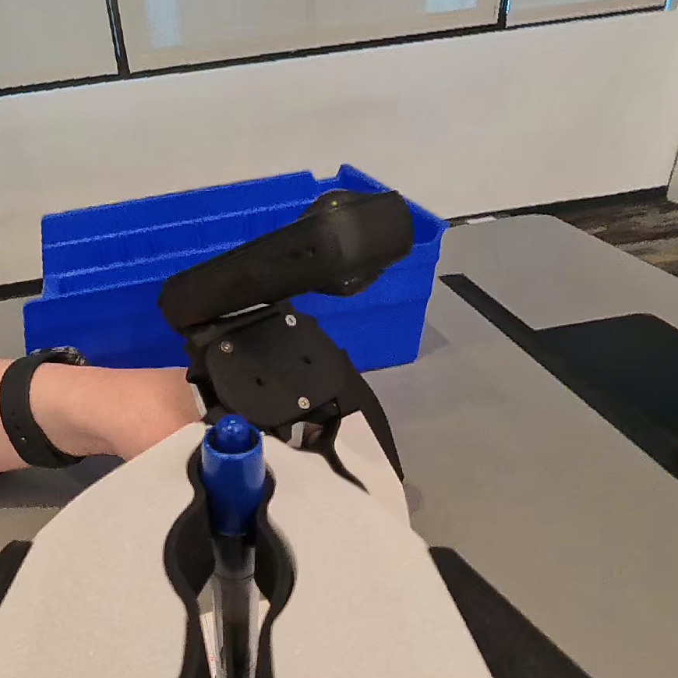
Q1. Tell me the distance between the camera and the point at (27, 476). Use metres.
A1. Estimated at 0.376 meters.

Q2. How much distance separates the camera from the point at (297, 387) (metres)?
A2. Looks like 0.287 meters.

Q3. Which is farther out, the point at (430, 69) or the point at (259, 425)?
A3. The point at (430, 69) lies farther out.

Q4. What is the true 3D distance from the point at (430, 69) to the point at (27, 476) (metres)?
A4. Roughly 2.895 meters in a straight line.

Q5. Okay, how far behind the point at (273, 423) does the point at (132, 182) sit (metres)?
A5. Depth difference is 2.492 meters.

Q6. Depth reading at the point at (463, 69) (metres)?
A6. It's roughly 3.034 meters from the lens.

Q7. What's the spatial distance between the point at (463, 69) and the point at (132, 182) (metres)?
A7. 1.438 meters

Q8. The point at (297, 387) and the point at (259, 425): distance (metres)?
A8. I get 0.029 meters.

